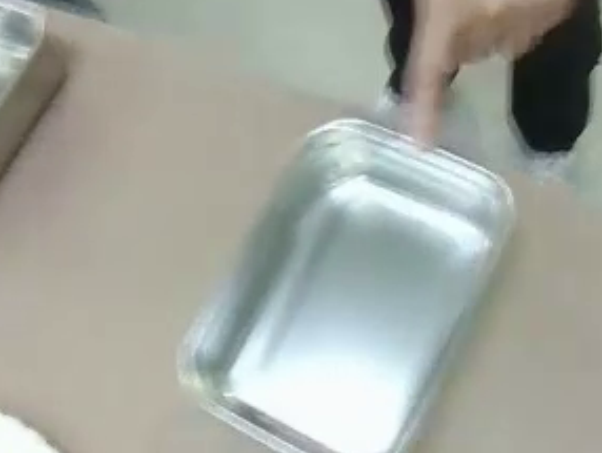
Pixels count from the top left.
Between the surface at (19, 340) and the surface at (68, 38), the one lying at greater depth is the surface at (68, 38).
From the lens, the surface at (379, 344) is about 43.9 centimeters away.
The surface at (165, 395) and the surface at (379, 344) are 13.4 centimeters apart.
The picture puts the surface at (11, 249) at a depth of 50.9 centimeters.
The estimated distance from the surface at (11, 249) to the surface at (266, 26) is 127.6 centimeters.
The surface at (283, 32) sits 167.2 centimeters from the camera.
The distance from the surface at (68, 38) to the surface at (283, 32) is 114.1 centimeters.
